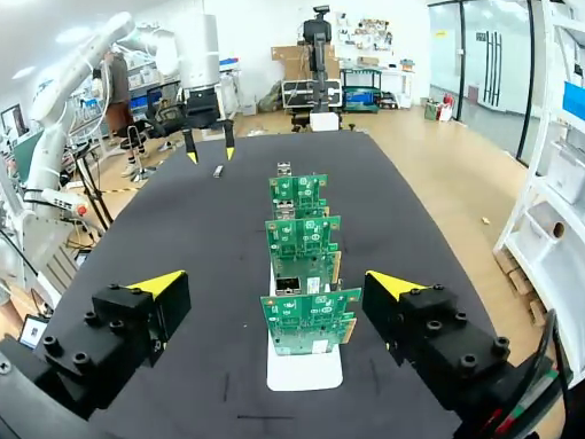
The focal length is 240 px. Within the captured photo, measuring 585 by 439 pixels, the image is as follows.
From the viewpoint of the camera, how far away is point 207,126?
0.48 meters

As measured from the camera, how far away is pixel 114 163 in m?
2.82

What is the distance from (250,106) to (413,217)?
147.60 inches

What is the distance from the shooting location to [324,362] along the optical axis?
0.762ft

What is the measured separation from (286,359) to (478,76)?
4.39 metres

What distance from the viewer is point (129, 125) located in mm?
1960

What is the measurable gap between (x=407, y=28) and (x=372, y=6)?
76.8cm

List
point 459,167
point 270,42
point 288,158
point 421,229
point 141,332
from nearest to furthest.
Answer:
point 141,332 < point 421,229 < point 288,158 < point 459,167 < point 270,42

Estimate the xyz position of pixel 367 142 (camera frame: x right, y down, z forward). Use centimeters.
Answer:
(23.7, -23.6, 70.7)

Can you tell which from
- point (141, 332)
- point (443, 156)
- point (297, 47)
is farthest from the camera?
point (297, 47)

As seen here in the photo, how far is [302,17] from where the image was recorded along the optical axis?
287.6 centimetres

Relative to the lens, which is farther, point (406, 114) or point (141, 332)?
point (406, 114)

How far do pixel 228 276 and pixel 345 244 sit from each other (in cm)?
18.8

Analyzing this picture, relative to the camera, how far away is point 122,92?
184.0 centimetres

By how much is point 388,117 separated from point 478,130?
5.269 ft

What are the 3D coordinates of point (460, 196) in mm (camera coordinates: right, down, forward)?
(1374, -144, 1631)

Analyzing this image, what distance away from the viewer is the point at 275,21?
290.1 cm

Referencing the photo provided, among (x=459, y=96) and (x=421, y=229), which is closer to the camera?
(x=421, y=229)

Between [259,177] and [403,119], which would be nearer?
[259,177]

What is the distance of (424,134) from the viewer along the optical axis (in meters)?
2.67

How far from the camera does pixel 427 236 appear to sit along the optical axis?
14.75 inches

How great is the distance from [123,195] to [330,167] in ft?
7.81

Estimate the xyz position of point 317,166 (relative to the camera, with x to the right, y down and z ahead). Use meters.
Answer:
(0.062, -0.132, 0.597)
